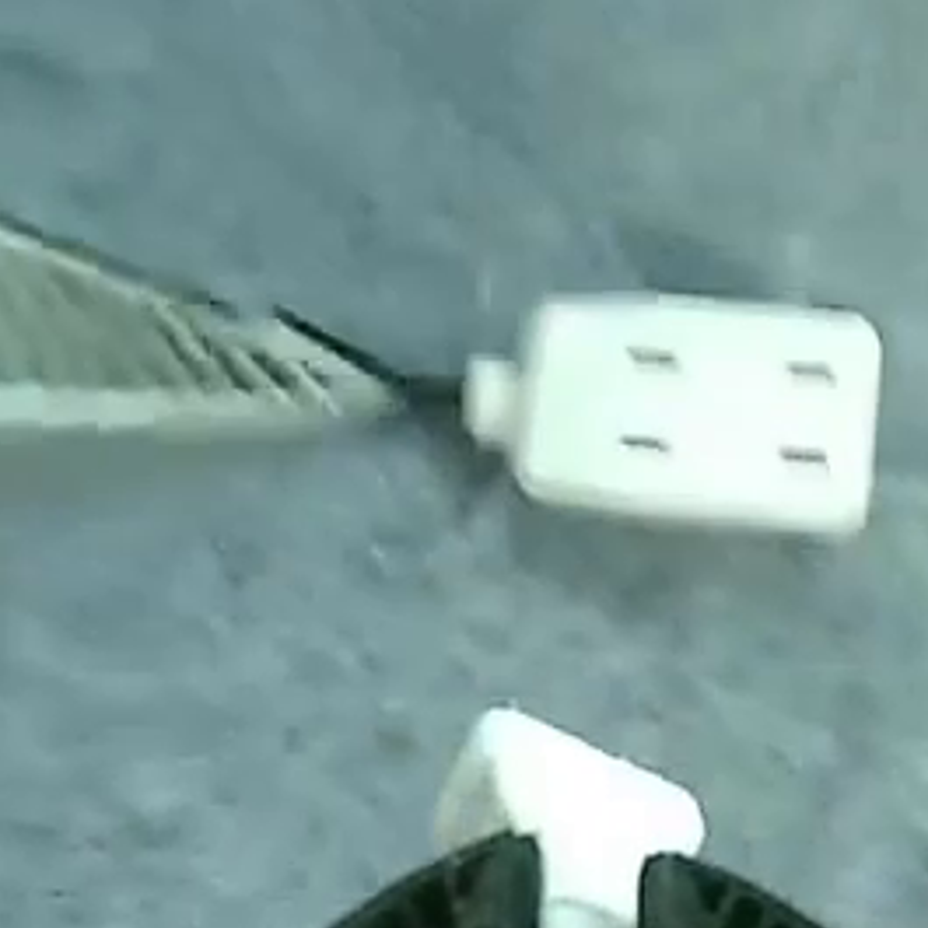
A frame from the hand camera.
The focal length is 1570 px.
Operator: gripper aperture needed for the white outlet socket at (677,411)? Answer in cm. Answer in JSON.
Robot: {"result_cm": 3}
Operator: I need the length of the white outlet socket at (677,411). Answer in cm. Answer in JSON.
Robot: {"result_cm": 6}
